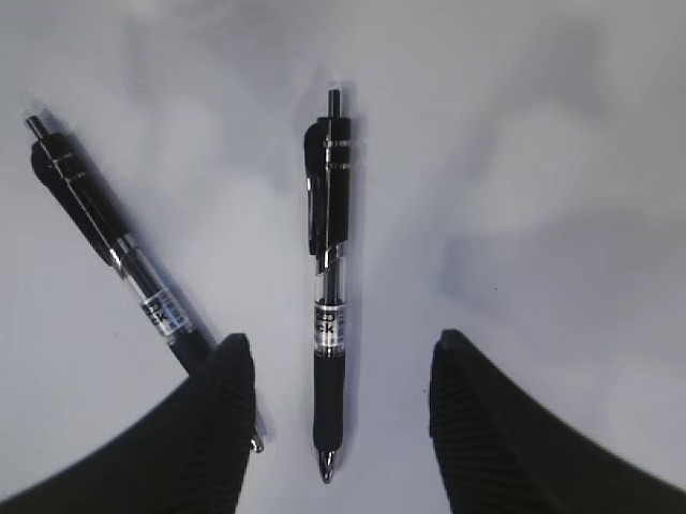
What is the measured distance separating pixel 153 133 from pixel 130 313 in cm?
6.9

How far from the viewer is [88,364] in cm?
21.0

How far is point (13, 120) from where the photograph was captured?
0.191 m

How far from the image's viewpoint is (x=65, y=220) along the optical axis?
0.198 metres

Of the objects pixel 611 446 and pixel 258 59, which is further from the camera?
pixel 611 446

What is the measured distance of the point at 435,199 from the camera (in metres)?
0.187

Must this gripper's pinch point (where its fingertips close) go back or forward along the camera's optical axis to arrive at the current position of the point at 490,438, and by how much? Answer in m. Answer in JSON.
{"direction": "back", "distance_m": 0.040}

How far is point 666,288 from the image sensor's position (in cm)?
18.7

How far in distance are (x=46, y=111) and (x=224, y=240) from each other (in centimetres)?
7.7

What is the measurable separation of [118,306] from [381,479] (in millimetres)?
123

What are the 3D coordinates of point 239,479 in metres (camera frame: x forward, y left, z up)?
(0.104, 0.021, -0.047)

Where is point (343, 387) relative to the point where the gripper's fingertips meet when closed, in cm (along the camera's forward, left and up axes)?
(8.0, 0.0, -3.2)

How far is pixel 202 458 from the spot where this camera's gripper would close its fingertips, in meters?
0.048

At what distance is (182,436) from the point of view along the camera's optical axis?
3.02 inches

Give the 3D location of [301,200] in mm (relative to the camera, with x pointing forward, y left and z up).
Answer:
(189, 16, 13)

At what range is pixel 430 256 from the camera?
191mm

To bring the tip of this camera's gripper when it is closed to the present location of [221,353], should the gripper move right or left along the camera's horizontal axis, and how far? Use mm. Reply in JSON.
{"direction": "left", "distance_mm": 23}

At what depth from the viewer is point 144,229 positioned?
0.196 m

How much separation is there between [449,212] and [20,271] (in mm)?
164

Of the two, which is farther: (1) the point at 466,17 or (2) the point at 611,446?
(2) the point at 611,446

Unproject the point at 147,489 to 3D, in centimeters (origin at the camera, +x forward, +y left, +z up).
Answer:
(6.3, 2.4, -3.0)

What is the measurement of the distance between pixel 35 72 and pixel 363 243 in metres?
0.131

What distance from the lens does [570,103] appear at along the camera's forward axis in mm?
177

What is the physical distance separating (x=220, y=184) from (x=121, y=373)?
0.285 ft

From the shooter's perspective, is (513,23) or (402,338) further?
(402,338)
